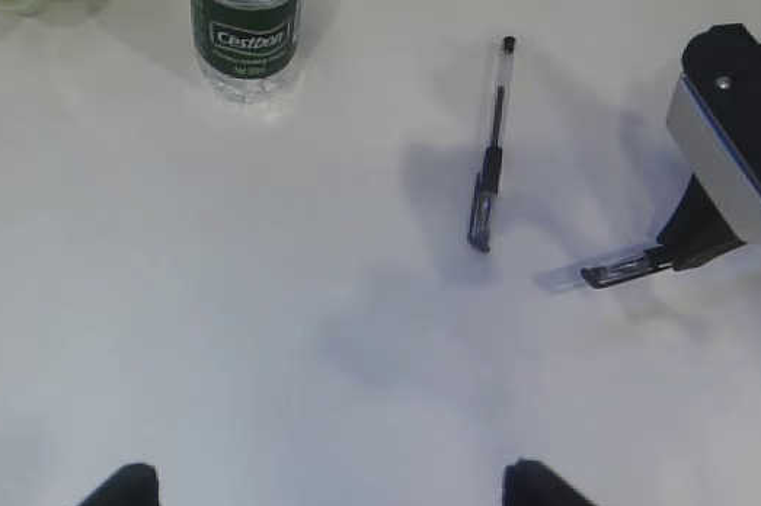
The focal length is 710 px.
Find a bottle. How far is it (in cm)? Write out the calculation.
Location: (245, 37)
Endpoints: (197, 51), (296, 51)
Size in pixels = 296 - 197 = 99 px
True size: about 5.5 cm
Distance = focal length * true size / size in pixels = 710 * 5.5 / 99 = 39.4 cm
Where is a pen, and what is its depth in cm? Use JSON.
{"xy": [486, 182], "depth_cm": 41.7}
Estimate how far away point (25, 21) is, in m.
0.431
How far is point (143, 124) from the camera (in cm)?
41.7
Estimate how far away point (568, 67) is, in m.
0.457
